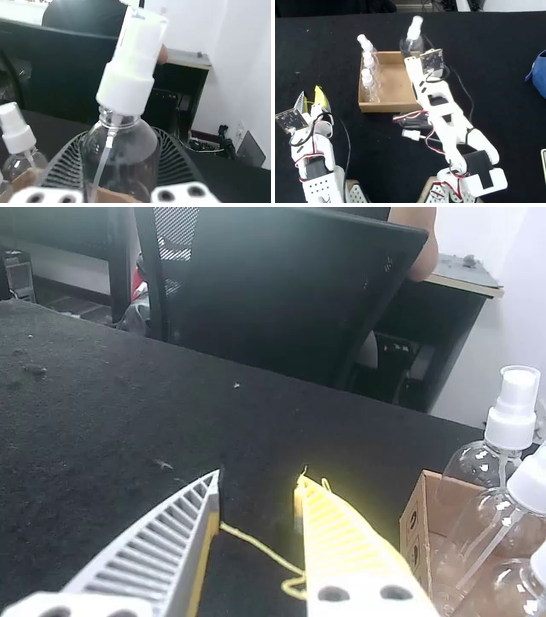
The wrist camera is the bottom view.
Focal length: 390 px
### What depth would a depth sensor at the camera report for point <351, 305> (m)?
The camera is separated from point <351, 305> by 0.727 m.

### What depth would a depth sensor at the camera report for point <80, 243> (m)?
The camera is separated from point <80, 243> by 1.753 m.

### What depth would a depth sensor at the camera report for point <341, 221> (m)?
The camera is separated from point <341, 221> by 0.641 m.

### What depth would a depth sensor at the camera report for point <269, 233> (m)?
The camera is separated from point <269, 233> by 0.664 m.

